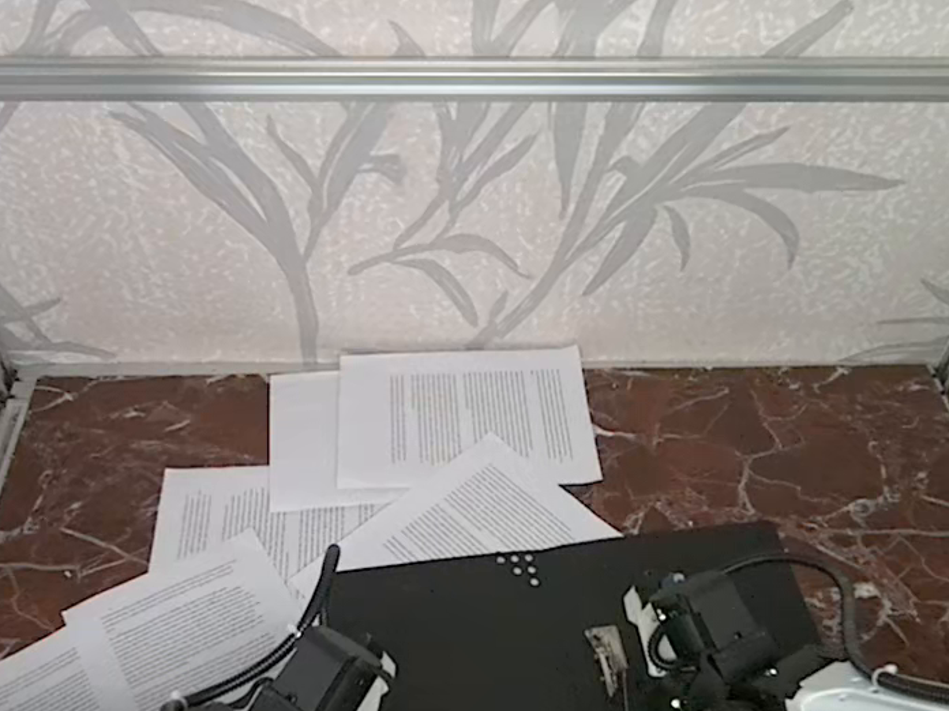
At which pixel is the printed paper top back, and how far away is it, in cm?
(405, 417), 119.1 cm
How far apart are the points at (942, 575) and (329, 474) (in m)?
0.666
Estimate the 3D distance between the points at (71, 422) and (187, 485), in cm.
18.1
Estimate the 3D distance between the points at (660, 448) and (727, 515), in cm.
11.4
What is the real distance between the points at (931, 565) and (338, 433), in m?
0.662
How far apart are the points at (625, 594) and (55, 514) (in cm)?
62.5
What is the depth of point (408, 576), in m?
1.060
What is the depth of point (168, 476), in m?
1.135
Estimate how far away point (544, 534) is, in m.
1.081
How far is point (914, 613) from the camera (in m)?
1.025
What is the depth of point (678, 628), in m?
0.770
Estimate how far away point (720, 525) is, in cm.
110.2
